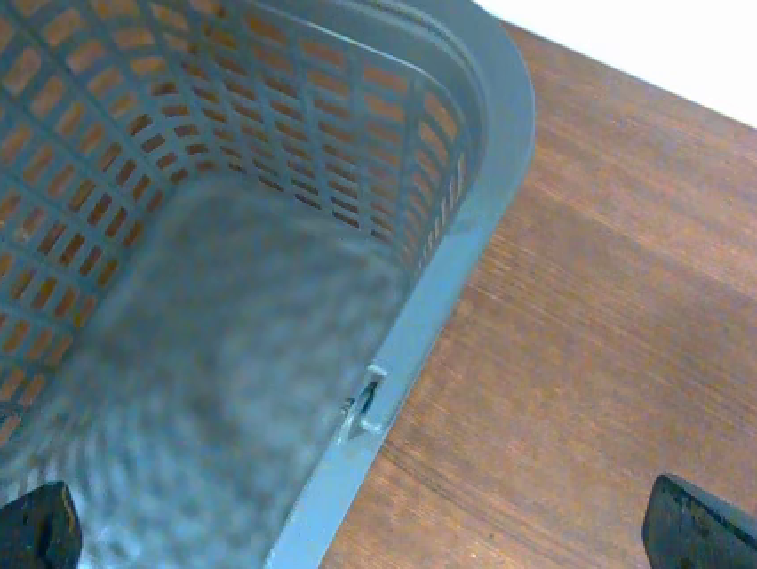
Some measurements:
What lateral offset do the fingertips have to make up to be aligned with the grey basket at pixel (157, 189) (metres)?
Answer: left 0.175 metres
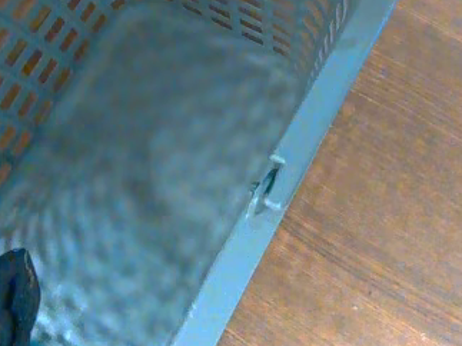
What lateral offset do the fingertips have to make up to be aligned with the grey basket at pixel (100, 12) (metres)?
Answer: left 0.175 metres
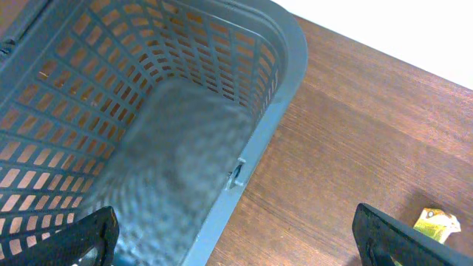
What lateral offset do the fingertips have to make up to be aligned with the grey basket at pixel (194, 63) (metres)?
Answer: left 0.075 metres
